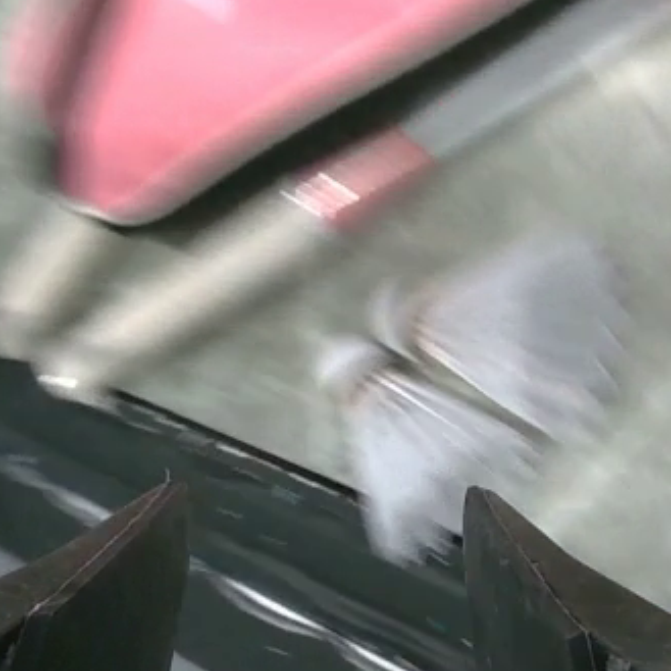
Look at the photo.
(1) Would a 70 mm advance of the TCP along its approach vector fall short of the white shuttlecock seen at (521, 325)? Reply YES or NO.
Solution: YES
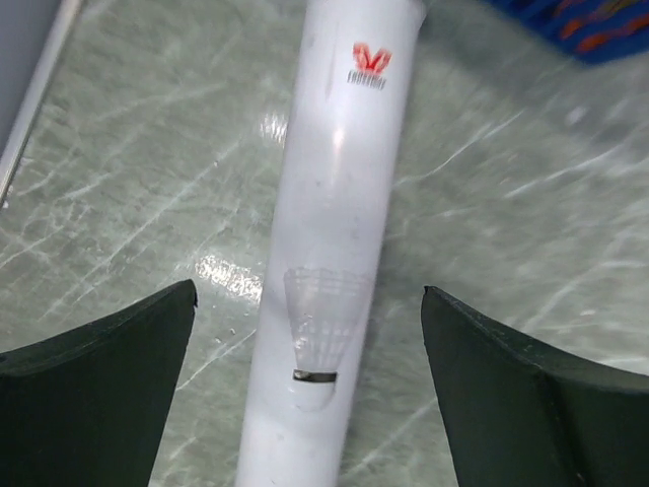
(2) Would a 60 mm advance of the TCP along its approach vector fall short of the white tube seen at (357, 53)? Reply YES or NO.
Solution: YES
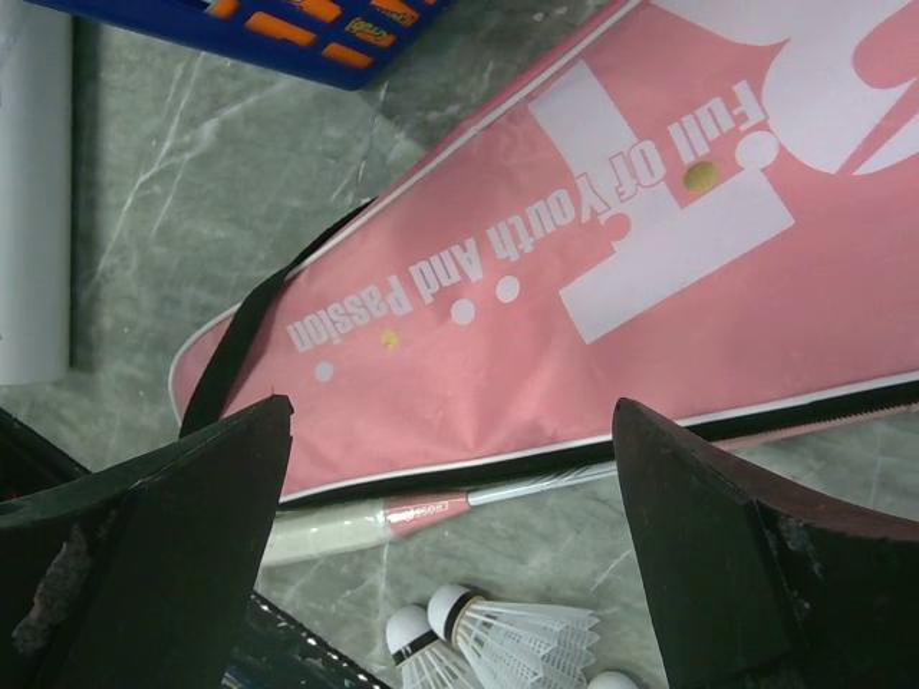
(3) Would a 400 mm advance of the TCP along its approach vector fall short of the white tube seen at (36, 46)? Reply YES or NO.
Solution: NO
